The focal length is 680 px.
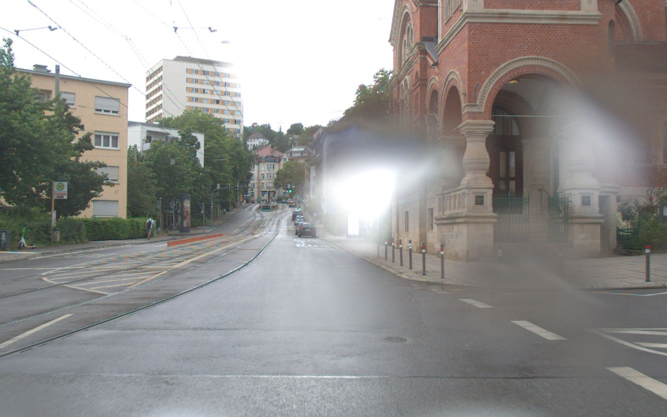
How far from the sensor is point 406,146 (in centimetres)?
3611

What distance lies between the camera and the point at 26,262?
24323mm

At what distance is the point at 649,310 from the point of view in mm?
10466

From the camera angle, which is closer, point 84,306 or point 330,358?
point 330,358

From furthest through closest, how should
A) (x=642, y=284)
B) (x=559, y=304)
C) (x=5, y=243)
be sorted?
(x=5, y=243) → (x=642, y=284) → (x=559, y=304)

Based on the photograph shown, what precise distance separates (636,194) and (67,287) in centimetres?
2205

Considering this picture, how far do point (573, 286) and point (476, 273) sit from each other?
11.4 feet

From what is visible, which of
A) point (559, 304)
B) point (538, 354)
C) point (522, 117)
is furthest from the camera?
point (522, 117)

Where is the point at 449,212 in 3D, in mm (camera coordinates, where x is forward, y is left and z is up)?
(26014, -4367, -131)

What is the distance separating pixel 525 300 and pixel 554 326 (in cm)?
287

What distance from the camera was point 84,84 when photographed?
56.0 meters

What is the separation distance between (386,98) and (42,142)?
2246cm

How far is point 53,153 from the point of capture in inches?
1402

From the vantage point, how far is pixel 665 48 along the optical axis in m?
31.0

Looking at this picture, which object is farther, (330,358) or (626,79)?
(626,79)

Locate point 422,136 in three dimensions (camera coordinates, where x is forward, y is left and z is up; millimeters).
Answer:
(31430, -4074, 3139)

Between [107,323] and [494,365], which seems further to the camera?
[107,323]

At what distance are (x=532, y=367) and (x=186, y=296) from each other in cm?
742

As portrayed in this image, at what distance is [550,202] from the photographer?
23.6 m

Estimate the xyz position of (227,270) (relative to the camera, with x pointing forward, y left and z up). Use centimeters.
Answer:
(1953, 305, -169)

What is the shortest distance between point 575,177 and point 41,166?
2695 cm

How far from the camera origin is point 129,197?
65190 mm

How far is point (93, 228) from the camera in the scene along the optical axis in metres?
50.9
